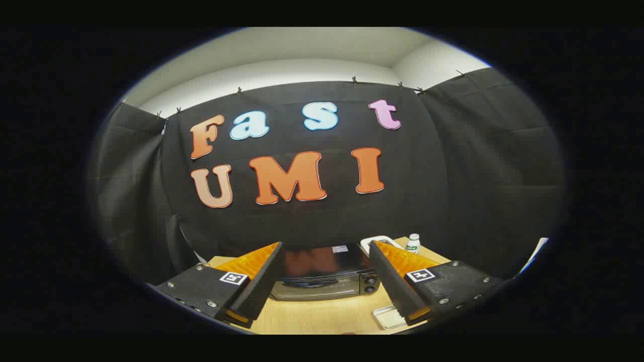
Question: So how far away from us is the surface at (363, 279) in this picture?
Answer: Around 15.1 inches.

Question: Give me the depth of the surface at (427, 274).
Answer: The surface at (427, 274) sits about 2.7 inches away.

Question: How far from the camera would you say the surface at (236, 215) is?
Answer: Roughly 31.6 inches from the viewpoint.

Question: Estimate the distance that separates the surface at (434, 99) and the surface at (427, 274).
Answer: approx 49.7 inches

Question: Tell me the distance from the camera to the surface at (434, 99).
Answer: Around 31.4 inches.

Question: Please report the distance between the lens and the surface at (270, 242).
Answer: About 32.7 inches.

Question: Depth to the surface at (198, 243), please.
Answer: I'd say 30.7 inches.

